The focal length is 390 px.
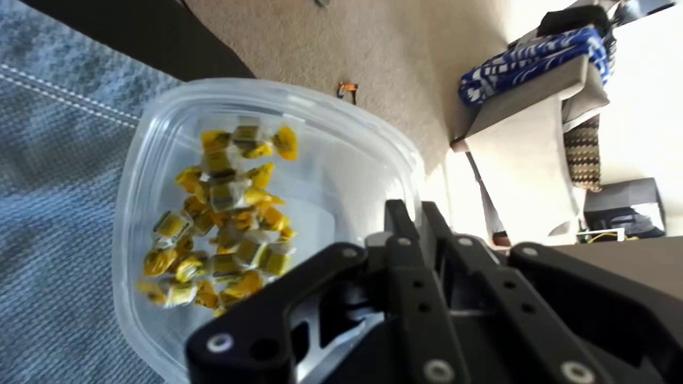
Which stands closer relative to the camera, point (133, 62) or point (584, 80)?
point (133, 62)

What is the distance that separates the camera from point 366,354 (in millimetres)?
84

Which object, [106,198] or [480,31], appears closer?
[106,198]

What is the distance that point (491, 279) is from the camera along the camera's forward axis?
0.100 meters

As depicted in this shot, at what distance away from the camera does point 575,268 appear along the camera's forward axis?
11.2cm

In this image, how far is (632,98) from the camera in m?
2.647

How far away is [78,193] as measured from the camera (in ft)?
1.047

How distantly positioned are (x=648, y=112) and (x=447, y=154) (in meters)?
1.477

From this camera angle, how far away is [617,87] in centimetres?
266.8

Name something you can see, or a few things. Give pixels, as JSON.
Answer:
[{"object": "clear bowl", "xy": [314, 214]}]

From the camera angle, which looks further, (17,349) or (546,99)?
(546,99)

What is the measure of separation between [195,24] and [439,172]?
1.992 meters

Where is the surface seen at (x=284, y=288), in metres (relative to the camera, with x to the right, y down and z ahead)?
(-0.016, 0.025, 0.104)

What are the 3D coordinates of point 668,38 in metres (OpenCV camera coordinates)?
(1.956, -0.937, 2.361)

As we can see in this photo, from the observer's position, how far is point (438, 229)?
142 millimetres

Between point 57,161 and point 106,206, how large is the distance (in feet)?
0.163

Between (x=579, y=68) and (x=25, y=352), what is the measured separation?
2211 mm

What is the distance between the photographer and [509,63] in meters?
2.307
